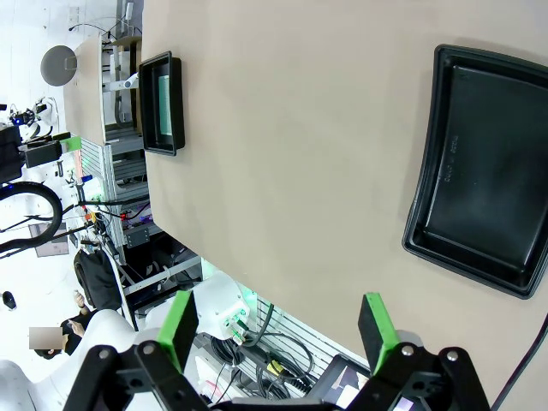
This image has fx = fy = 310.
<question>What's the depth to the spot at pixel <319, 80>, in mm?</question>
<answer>318 mm</answer>
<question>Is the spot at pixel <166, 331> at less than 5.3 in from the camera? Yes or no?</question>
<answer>Yes</answer>
